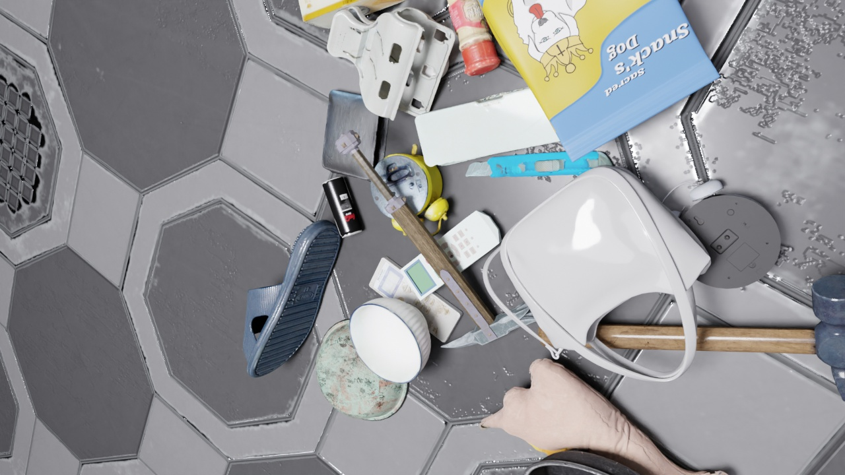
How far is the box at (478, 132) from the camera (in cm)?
70.3
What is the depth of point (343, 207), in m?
0.824
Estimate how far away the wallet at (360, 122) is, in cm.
81.4
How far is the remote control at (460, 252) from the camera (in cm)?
77.4
